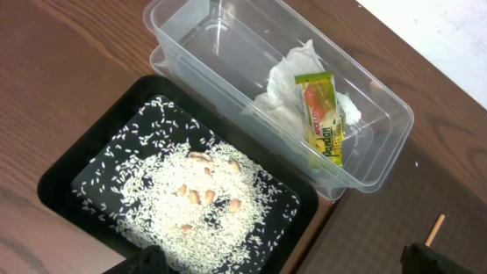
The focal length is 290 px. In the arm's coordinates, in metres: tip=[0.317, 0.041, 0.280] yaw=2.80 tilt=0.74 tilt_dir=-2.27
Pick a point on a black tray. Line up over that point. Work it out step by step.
Black tray: pixel (68, 170)
Going straight down, the gripper lands at: (213, 232)
Error right in the picture ≈ -0.167 m
Error up in the picture ≈ 0.068 m
Picture right, in the arm's axes = (cos(yaw), sin(yaw)) = (cos(2.80), sin(2.80)) = (-0.942, 0.335)
Picture up, in the arm's axes = (-sin(yaw), cos(yaw)) = (-0.335, -0.942)
Move = error right · picture right + error up · picture up = -0.167 · (-0.942, 0.335) + 0.068 · (-0.335, -0.942) = (0.135, -0.120) m
Target = tip + move = (0.317, 0.041) + (0.135, -0.120) = (0.452, -0.079) m
Length of the move = √(0.135² + (-0.120)²) = 0.181 m
Lined up to begin with (within 0.02 m)? 0.181 ≥ 0.02, so no
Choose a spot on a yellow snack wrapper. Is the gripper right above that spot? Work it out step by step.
Yellow snack wrapper: pixel (325, 117)
Going straight down, the gripper lands at: (213, 232)
Error right in the picture ≈ 0.139 m
Error up in the picture ≈ 0.156 m
Picture right, in the arm's axes = (cos(yaw), sin(yaw)) = (cos(2.80), sin(2.80)) = (-0.942, 0.335)
Picture up, in the arm's axes = (-sin(yaw), cos(yaw)) = (-0.335, -0.942)
Move = error right · picture right + error up · picture up = 0.139 · (-0.942, 0.335) + 0.156 · (-0.335, -0.942) = (-0.183, -0.100) m
Target = tip + move = (0.317, 0.041) + (-0.183, -0.100) = (0.134, -0.059) m
Length of the move = √((-0.183)² + (-0.100)²) = 0.209 m
Lined up (within 0.02 m)? 0.209 ≥ 0.02, so no
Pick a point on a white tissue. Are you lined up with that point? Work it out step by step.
White tissue: pixel (277, 102)
Going straight down, the gripper lands at: (213, 232)
Error right in the picture ≈ 0.076 m
Error up in the picture ≈ 0.179 m
Picture right, in the arm's axes = (cos(yaw), sin(yaw)) = (cos(2.80), sin(2.80)) = (-0.942, 0.335)
Picture up, in the arm's axes = (-sin(yaw), cos(yaw)) = (-0.335, -0.942)
Move = error right · picture right + error up · picture up = 0.076 · (-0.942, 0.335) + 0.179 · (-0.335, -0.942) = (-0.132, -0.143) m
Target = tip + move = (0.317, 0.041) + (-0.132, -0.143) = (0.185, -0.102) m
Length of the move = √((-0.132)² + (-0.143)²) = 0.195 m
Lined up (within 0.02 m)? 0.195 ≥ 0.02, so no
